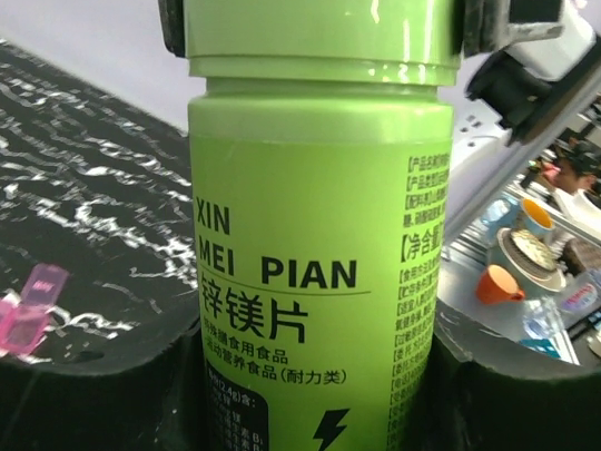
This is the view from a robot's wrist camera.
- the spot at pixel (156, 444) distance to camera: 0.073 metres
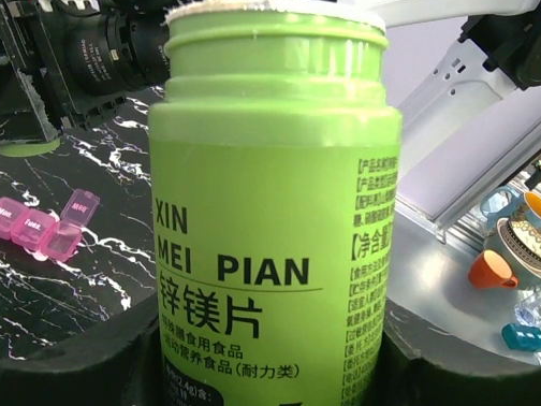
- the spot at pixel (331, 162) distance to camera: 0.064 metres
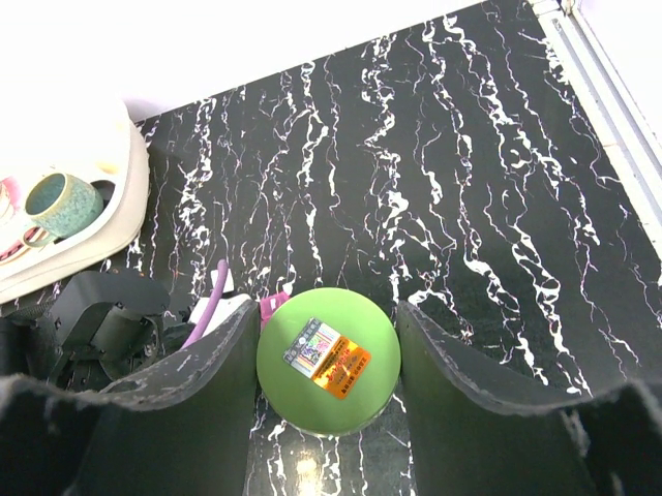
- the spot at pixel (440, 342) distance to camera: 0.104 metres
